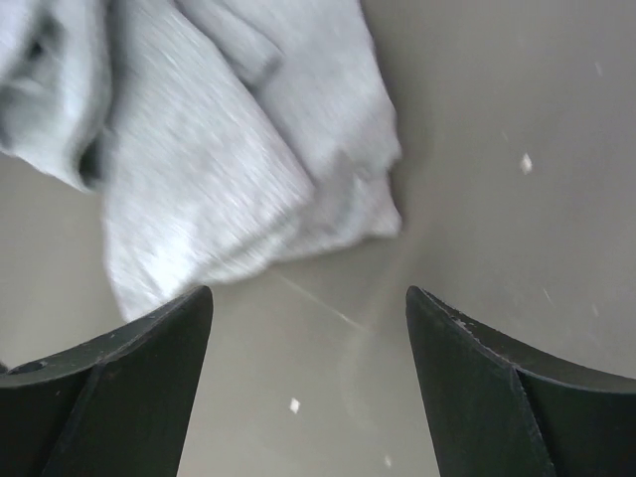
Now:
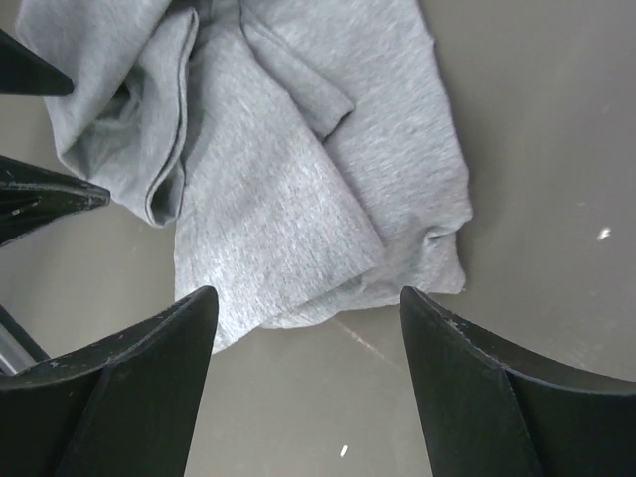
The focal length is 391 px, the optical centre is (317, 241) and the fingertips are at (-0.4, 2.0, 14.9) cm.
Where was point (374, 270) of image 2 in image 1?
[305, 210]
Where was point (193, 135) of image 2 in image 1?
[118, 93]
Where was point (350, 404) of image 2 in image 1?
[297, 357]
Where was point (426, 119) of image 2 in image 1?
[350, 57]
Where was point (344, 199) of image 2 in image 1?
[272, 141]
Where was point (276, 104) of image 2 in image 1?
[203, 55]
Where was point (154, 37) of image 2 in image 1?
out of view
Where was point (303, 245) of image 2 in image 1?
[233, 190]
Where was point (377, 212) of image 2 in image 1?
[305, 151]
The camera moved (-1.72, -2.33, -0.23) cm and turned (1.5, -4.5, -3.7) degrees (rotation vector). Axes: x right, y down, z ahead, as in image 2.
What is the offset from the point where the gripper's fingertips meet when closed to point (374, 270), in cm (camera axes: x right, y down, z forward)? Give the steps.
Same point in image 1: (305, 210)
Lens distortion: small
With the camera's turn undone = (305, 210) rotated by (-1.5, 4.5, 3.7) degrees = (337, 221)
Shift in y = 221 - 270 = -49 px
Pixels from centre = 221 - 241 = -20 px
Depth = (focal length * move down - pixels from centre * move ahead) / shift = (391 * (-2.33) - (-20) * (-0.23)) / (-49) = (-911.03 - 4.6) / (-49) = -915.63 / (-49) = 18.7 cm
Right of the camera = (x - centre x) * depth / focal length = (374 - 317) * 18.7 / 391 = 2.7 cm
Down from the camera = (y - centre y) * depth / focal length = (270 - 241) * 18.7 / 391 = 1.4 cm
From the fingertips = (right, down, depth) - fingertips = (2.7, 1.4, 18.7) - (-0.4, 2.0, 14.9) = (3.1, -0.6, 3.8) cm
Between the fingers? no
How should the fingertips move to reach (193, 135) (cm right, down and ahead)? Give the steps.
Same point in image 1: (118, 93)
Lens distortion: small
With the camera's turn undone = (118, 93) rotated by (-1.5, 4.5, 3.7) degrees = (166, 98)
Shift in y = 98 - 135 = -37 px
Pixels from centre = 98 - 241 = -143 px
Depth = (focal length * move down - pixels from centre * move ahead) / shift = (391 * (-2.33) - (-143) * (-0.23)) / (-37) = (-911.03 - 32.89) / (-37) = -943.92 / (-37) = 25.5 cm
Right of the camera = (x - centre x) * depth / focal length = (193 - 317) * 25.5 / 391 = -8.1 cm
Down from the camera = (y - centre y) * depth / focal length = (135 - 241) * 25.5 / 391 = -6.9 cm
From the fingertips = (right, down, depth) - fingertips = (-8.1, -6.9, 25.5) - (-0.4, 2.0, 14.9) = (-7.7, -8.9, 10.6) cm
Between the fingers? no
